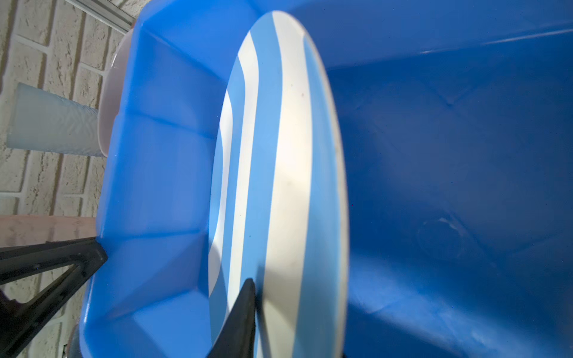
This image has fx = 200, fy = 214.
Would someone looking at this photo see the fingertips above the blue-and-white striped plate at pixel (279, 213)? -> no
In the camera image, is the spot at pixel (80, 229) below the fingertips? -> no
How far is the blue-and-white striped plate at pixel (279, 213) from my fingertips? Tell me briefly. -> roughly 39 mm
